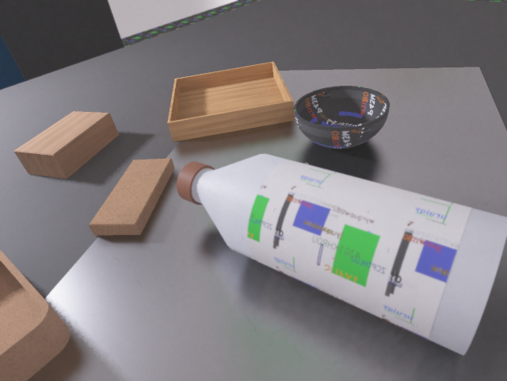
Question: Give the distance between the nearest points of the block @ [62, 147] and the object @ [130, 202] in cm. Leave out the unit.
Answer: 6.7

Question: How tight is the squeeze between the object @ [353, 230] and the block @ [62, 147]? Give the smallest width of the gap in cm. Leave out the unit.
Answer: 16.3

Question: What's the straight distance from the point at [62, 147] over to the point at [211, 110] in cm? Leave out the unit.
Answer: 16.9

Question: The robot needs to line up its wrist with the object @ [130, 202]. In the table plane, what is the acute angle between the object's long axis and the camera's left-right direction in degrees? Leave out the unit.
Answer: 83

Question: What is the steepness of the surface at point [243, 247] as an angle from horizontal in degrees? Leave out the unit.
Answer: 84

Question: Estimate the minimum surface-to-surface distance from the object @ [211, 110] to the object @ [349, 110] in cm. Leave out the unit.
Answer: 2.1

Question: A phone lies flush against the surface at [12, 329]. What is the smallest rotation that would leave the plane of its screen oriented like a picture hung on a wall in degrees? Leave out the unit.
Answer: 90

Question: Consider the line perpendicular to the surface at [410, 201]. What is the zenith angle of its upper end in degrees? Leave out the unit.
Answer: 10

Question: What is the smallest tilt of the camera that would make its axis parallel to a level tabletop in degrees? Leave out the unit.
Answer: 38

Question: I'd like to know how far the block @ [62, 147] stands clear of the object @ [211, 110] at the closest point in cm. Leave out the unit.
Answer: 6.7

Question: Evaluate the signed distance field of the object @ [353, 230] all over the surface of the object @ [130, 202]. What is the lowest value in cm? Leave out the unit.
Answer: 4.0

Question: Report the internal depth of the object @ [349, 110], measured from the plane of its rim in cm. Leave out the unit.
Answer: 3.1

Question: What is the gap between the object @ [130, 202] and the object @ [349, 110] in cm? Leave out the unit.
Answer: 12.3

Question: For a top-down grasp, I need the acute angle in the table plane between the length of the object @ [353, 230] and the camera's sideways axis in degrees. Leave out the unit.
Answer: 35

